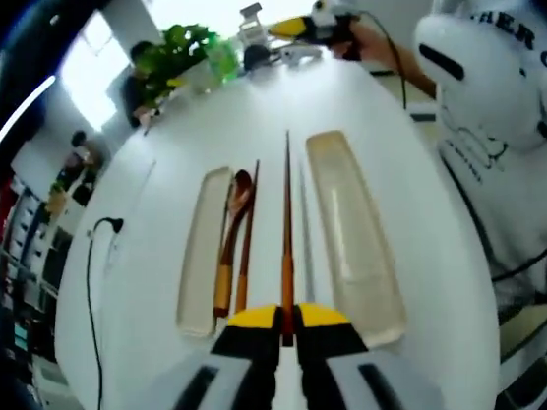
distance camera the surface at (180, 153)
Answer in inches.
17.2 inches

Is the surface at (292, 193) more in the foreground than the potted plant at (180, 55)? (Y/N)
Y

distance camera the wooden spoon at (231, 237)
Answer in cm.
23.5 centimetres

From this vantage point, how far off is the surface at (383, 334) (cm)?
12.3 centimetres

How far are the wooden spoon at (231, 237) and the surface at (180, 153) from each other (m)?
0.307 metres

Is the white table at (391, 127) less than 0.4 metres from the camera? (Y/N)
Y

